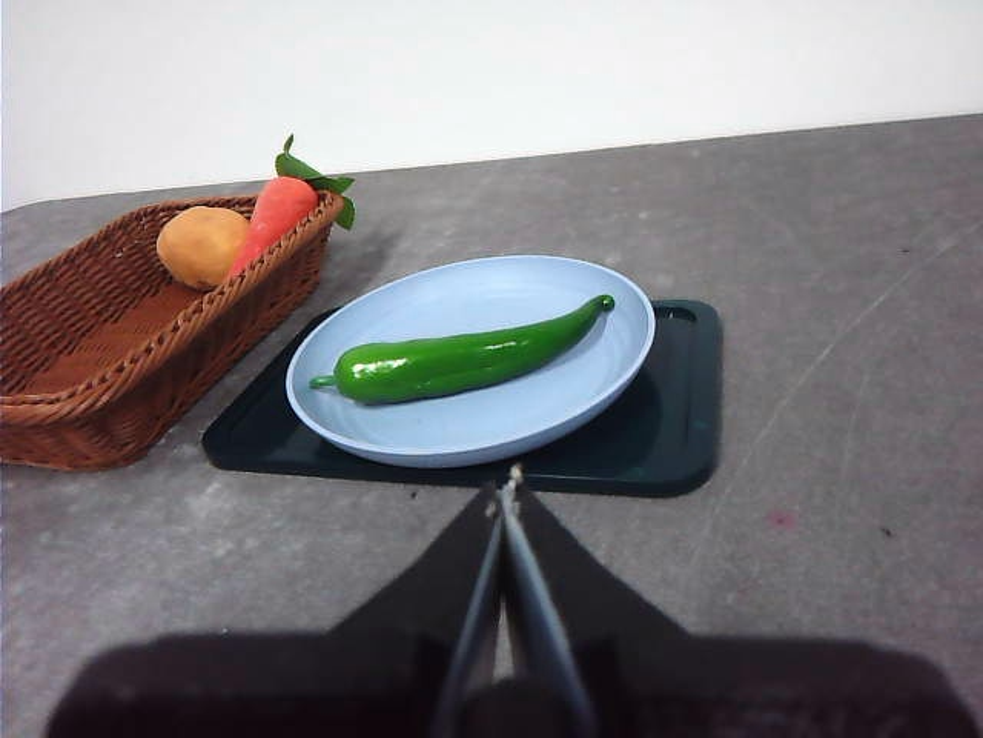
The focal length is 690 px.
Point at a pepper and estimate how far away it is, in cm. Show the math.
Pixel: (421, 368)
Edges: (313, 388), (585, 332)
Apparent size = √((585 − 313)² + (388 − 332)²) = 278 px
Physical size ≈ 15.2 cm
Distance = focal length × physical size ÷ apparent size = 690 × 15.2 ÷ 278 = 37.7 cm
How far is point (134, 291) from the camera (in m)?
0.541
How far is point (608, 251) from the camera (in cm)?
51.8
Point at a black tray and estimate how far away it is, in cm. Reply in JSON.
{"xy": [650, 446], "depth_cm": 31.8}
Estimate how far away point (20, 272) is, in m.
0.690
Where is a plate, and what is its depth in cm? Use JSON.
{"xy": [479, 426], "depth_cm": 34.7}
